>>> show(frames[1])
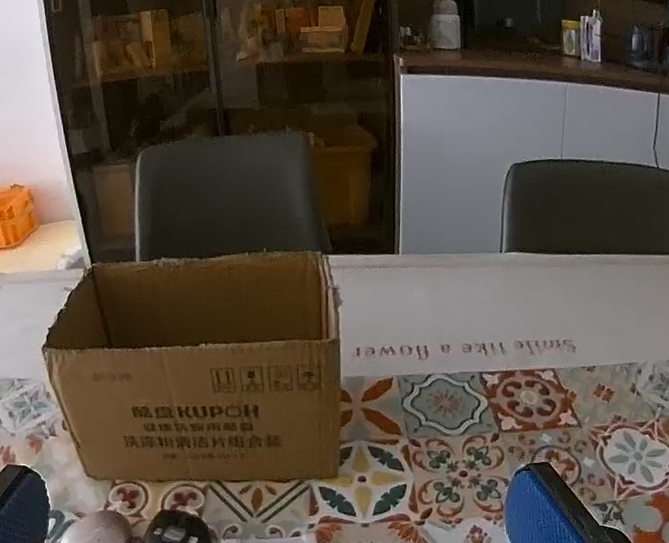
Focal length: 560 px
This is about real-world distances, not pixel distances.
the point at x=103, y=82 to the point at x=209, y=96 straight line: 0.9 feet
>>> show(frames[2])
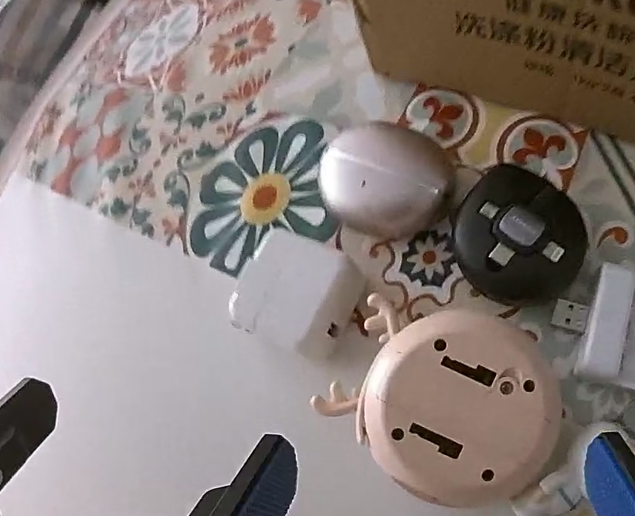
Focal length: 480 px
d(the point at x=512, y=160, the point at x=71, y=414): 0.9 feet
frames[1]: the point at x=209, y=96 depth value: 4.3 feet
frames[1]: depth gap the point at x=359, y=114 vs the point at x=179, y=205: 0.9 feet
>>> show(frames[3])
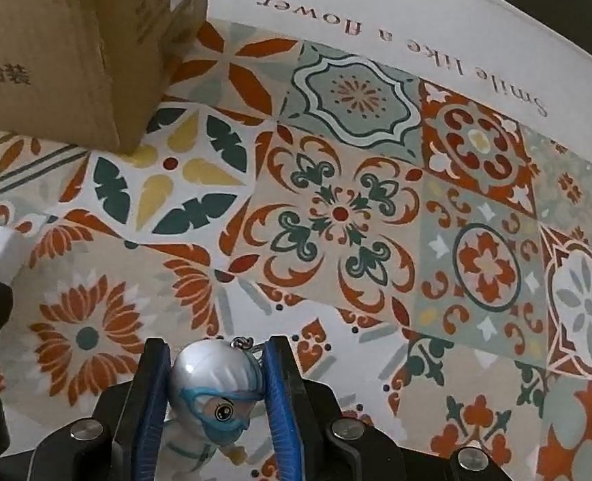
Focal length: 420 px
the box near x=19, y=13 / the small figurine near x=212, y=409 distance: 0.5 feet
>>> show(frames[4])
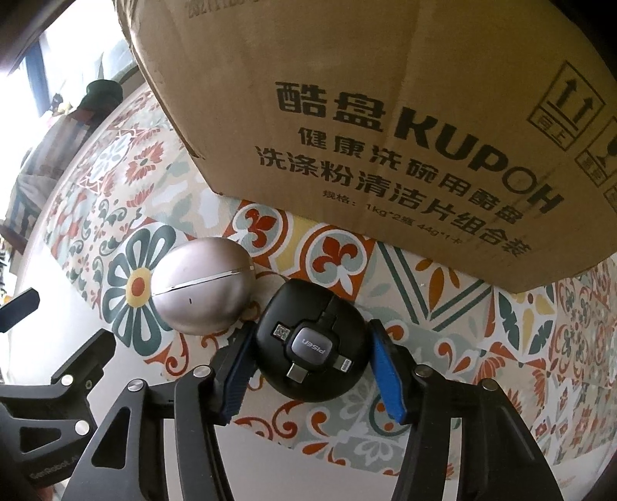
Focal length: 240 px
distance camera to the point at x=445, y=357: 0.4 feet
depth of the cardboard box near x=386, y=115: 0.2 feet
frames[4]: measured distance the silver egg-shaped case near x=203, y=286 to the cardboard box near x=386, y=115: 0.3 feet
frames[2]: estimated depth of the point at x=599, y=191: 0.6 feet
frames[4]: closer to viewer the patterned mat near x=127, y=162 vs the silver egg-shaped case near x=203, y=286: The silver egg-shaped case
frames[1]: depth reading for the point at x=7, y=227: 5.0 feet
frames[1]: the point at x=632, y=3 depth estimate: 4.7 feet
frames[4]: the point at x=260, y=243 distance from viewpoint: 0.5 feet
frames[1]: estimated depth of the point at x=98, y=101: 4.3 feet
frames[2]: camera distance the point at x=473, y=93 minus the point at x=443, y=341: 0.2 feet
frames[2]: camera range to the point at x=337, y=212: 0.7 feet
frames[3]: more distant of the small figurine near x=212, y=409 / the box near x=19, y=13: The box
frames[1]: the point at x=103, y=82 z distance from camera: 4.3 feet
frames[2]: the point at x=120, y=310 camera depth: 0.8 feet
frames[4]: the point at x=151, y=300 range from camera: 0.4 feet
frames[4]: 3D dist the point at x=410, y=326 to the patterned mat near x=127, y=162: 1.0 feet
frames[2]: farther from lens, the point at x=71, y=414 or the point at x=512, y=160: The point at x=71, y=414
